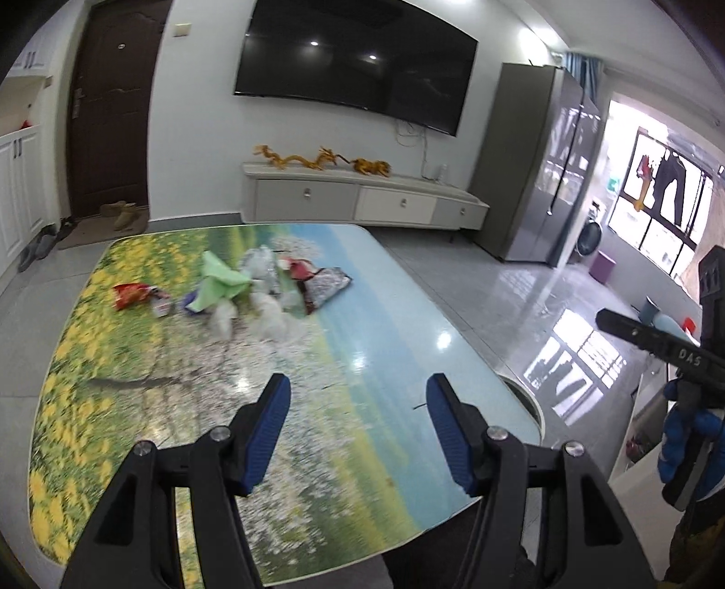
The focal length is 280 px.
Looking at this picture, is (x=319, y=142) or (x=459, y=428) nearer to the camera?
(x=459, y=428)

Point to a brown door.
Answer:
[112, 106]

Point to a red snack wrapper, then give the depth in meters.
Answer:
(131,294), 0.286 meters

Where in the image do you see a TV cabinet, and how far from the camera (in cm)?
(363, 202), 160.5 cm

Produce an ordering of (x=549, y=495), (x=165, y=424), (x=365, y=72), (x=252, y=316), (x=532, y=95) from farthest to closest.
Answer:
1. (x=532, y=95)
2. (x=365, y=72)
3. (x=252, y=316)
4. (x=165, y=424)
5. (x=549, y=495)

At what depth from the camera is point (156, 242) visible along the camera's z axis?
0.44 metres

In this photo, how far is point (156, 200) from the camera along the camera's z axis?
127.6 cm

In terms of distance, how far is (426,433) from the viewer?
252 mm

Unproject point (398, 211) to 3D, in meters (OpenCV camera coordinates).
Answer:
(0.232, -0.538, 1.752)

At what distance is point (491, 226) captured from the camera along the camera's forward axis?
208.8cm

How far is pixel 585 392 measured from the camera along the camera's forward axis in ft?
3.29

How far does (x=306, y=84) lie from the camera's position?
1217 mm

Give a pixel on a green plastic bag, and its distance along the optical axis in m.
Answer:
(221, 282), 0.306 m

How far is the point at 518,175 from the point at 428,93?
2.955 ft

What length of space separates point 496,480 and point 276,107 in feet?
5.68

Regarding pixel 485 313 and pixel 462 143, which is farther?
pixel 462 143

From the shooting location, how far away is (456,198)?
6.207 feet

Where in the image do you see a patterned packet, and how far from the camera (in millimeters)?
(328,287), 390 millimeters

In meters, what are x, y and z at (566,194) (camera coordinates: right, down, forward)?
(1.835, -0.918, 1.917)

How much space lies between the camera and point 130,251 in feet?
1.30

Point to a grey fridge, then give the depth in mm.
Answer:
(538, 169), 1620 mm

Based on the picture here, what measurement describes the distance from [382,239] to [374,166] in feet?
1.63

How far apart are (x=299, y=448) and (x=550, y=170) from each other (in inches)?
93.36
